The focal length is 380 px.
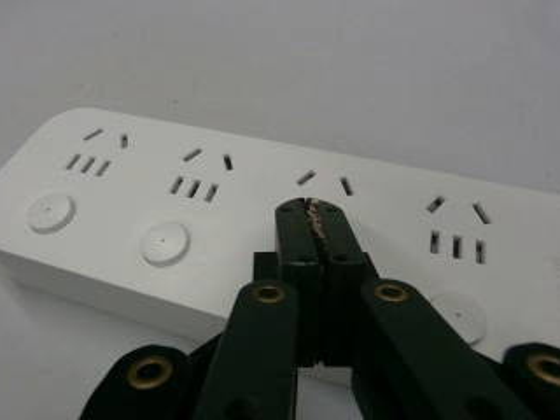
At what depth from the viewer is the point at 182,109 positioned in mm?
195

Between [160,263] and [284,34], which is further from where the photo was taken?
[284,34]

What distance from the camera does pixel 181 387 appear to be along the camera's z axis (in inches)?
2.15

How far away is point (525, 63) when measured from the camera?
21.1 cm

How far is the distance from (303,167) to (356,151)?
5.4cm

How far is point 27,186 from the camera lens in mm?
129

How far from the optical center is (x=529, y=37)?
0.226 metres

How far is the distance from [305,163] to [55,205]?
84 millimetres

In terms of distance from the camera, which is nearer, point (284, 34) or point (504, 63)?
point (504, 63)

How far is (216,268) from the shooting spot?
0.360 ft

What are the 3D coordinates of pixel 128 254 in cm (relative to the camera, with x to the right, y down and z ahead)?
(-4.6, 1.3, 11.3)

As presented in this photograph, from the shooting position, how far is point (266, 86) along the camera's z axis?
0.205 m

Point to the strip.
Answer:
[163, 196]

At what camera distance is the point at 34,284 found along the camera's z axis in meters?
0.133

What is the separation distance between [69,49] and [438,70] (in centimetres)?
21.9

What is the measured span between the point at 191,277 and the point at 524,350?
0.080 metres

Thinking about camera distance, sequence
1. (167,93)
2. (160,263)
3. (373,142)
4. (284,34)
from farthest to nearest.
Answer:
(284,34) > (167,93) > (373,142) > (160,263)

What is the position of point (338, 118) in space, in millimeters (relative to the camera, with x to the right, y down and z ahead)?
(29, -45, 189)
